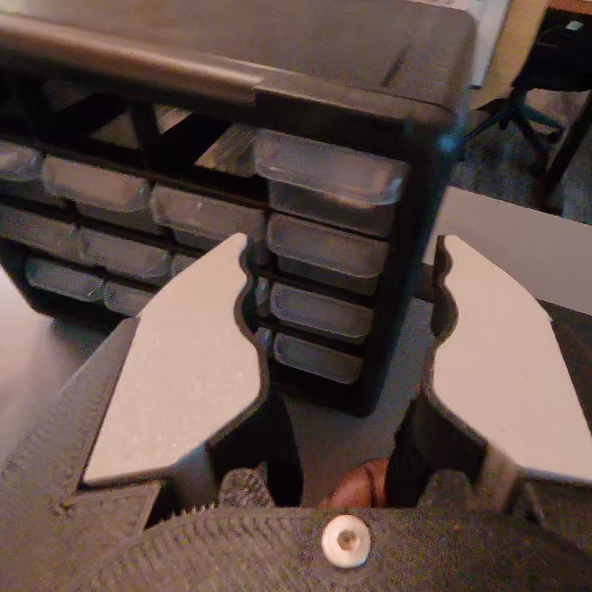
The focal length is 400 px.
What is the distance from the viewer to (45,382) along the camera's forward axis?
0.31m

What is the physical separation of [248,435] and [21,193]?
24.1cm

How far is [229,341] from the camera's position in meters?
0.09

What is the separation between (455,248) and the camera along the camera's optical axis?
113mm

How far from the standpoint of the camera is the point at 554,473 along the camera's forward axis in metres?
0.06

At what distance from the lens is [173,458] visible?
6.8 centimetres

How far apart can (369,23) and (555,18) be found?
1.42 m

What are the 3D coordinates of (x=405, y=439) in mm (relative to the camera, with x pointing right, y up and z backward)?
(75, -93, -265)

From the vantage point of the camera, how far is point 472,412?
6.9 centimetres

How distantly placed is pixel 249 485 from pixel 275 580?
15 mm

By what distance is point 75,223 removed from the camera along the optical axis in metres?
0.24

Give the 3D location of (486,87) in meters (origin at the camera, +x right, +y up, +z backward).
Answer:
(0.134, 0.146, -0.253)

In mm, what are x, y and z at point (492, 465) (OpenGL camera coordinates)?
(32, -27, -63)

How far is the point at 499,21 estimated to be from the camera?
0.755 ft

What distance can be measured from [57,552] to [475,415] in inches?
2.49

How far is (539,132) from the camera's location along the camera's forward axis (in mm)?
1995

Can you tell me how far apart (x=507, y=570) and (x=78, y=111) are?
0.25m
